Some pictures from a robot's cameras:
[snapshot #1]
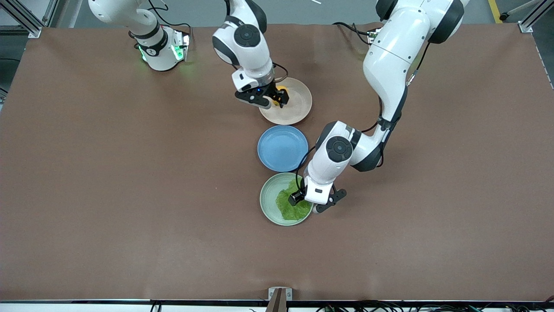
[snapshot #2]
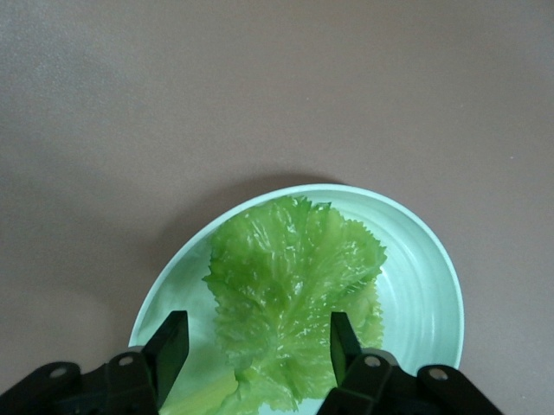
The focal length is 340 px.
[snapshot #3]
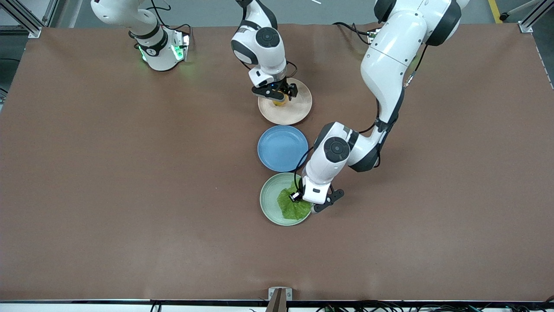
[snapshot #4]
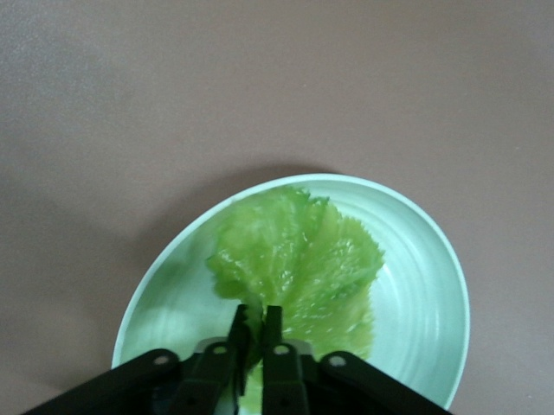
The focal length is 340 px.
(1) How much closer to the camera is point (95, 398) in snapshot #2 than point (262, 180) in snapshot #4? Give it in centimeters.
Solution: 7.6cm.
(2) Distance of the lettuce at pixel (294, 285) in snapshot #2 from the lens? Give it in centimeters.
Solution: About 16.2cm.
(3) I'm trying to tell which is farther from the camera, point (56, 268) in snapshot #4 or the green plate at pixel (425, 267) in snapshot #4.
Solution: The green plate at pixel (425, 267) in snapshot #4.
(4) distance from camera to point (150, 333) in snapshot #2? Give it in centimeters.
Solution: About 15.9cm.
